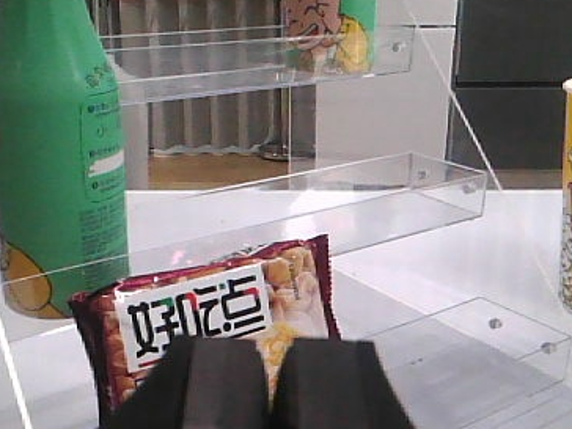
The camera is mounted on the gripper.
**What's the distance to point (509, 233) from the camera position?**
31.4 inches, roughly.

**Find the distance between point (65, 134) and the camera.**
Roughly 13.9 inches from the viewpoint.

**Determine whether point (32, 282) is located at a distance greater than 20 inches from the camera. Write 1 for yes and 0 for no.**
0

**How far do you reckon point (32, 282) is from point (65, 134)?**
Roughly 2.9 inches.

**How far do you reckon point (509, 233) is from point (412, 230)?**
Around 12.8 inches, point to point.

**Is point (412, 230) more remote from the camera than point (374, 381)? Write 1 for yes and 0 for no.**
1

